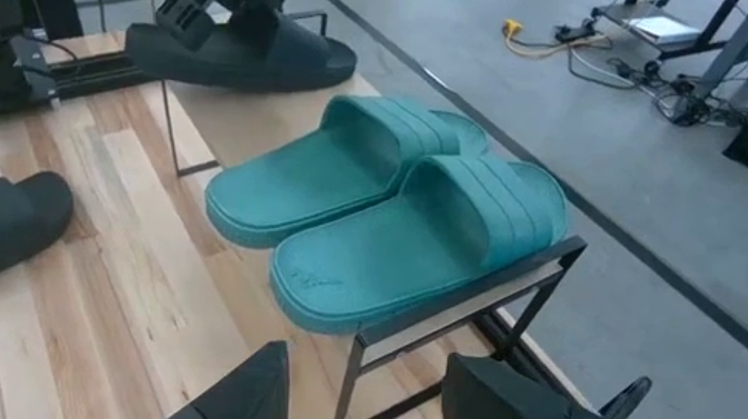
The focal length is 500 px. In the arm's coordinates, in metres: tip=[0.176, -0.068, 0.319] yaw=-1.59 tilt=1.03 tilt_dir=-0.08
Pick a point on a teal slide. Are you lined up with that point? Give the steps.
Teal slide: pixel (332, 173)
Where the gripper would land, going straight down: below the picture
Offset right in the picture ≈ 0.019 m
Offset up in the picture ≈ 0.266 m
Picture right, in the arm's axes = (cos(yaw), sin(yaw)) = (cos(-1.59), sin(-1.59)) = (-0.019, -1.000)
Picture up, in the arm's axes = (-sin(yaw), cos(yaw)) = (1.000, -0.019)
Move = offset right * picture right + offset up * picture up = 0.019 * (-0.019, -1.000) + 0.266 * (1.000, -0.019) = (0.266, -0.024) m
Goal = tip + move = (0.176, -0.068) + (0.266, -0.024) = (0.442, -0.092) m
Length of the move = sqrt(0.266^2 + (-0.024)^2) = 0.267 m
Lined up (within 0.02 m)? 0.267 >= 0.02, so no
